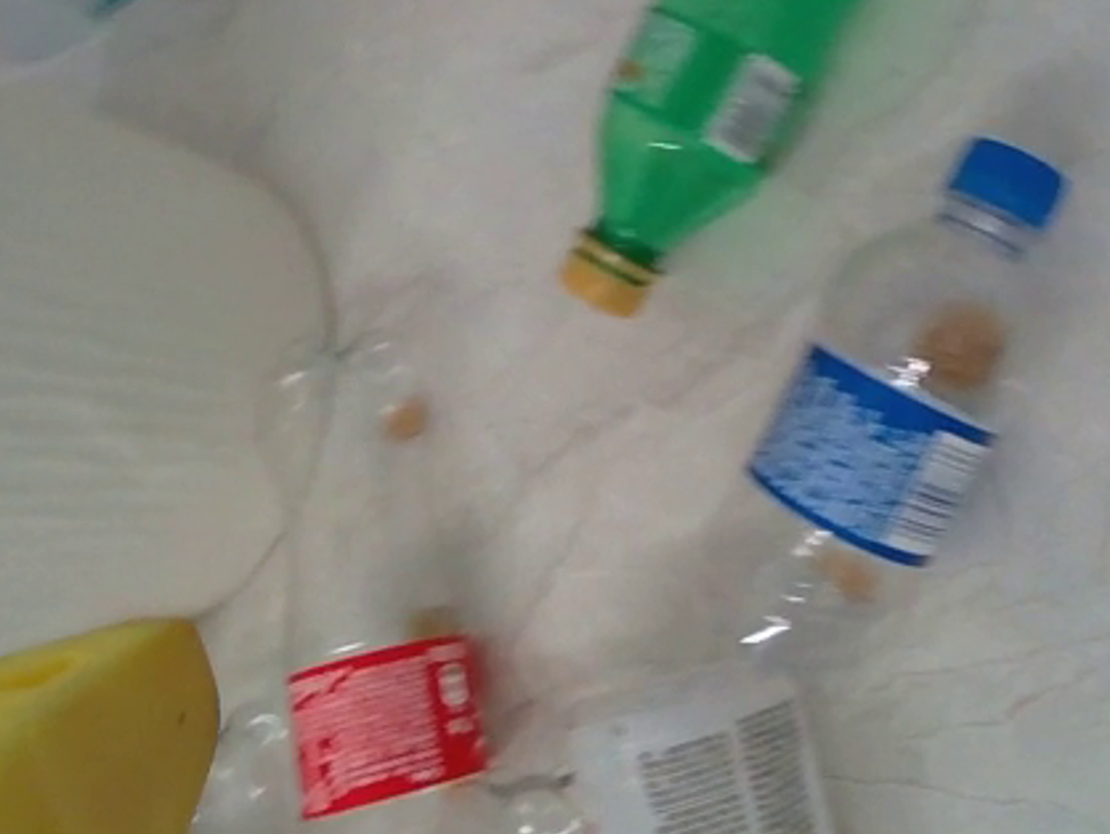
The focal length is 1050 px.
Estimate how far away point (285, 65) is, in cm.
50.9
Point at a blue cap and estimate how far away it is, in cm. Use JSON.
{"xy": [997, 173], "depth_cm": 27.9}
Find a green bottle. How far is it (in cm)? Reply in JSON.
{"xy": [718, 75], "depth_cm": 31.5}
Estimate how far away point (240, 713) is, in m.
0.437
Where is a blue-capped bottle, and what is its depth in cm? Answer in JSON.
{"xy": [872, 452], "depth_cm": 26.6}
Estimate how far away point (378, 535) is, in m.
0.419
